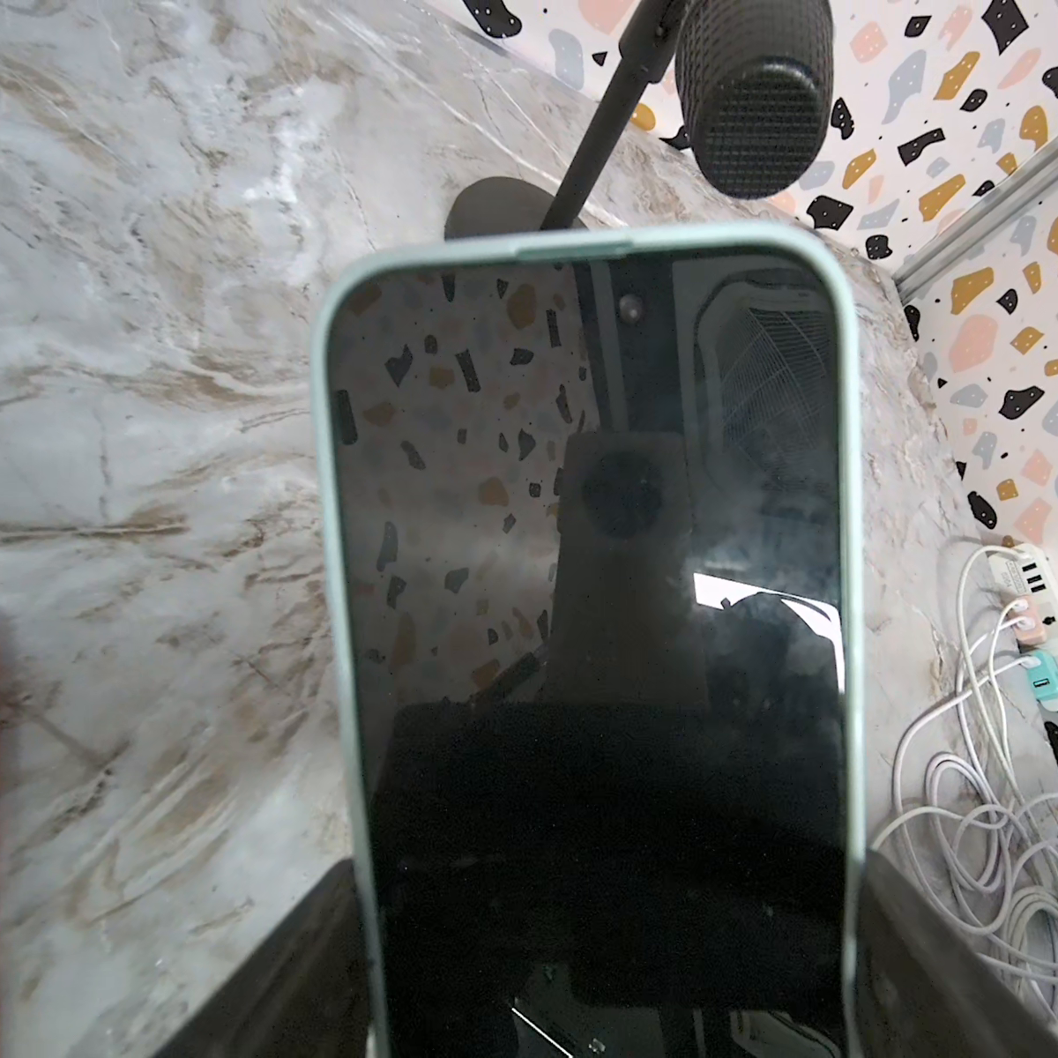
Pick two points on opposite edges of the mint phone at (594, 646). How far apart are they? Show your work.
True size ≈ 7.2 cm
Endpoints: (337, 655), (858, 637)
Size in the image = √((858 - 337)² + (655 - 637)²) = 521 px
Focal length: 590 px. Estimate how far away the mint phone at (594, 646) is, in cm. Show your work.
Distance = focal length · true size / size in the image = 590 · 7.2 / 521 = 8.2 cm
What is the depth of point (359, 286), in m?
0.080
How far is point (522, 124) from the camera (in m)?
0.423
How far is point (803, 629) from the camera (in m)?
0.080
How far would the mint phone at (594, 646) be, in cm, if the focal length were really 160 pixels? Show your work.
Distance = focal length · true size / size in the image = 160 · 7.2 / 521 = 2.2 cm
